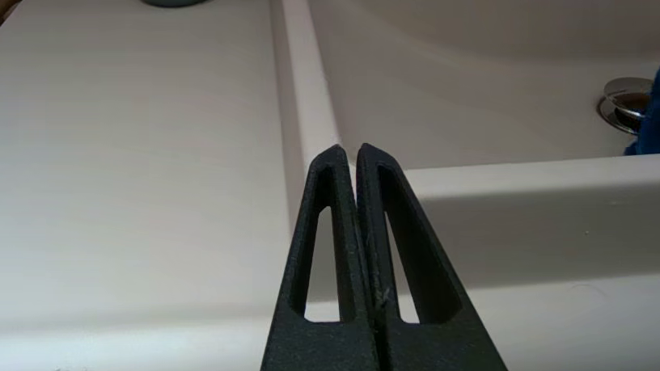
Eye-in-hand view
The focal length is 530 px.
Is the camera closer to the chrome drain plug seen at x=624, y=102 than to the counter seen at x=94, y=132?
nope

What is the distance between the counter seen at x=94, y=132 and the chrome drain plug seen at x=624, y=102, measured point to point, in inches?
16.3

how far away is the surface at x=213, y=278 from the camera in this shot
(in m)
0.240

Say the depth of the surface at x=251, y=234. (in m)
0.260

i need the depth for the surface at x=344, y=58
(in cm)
41.9

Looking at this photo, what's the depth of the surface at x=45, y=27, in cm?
40.4

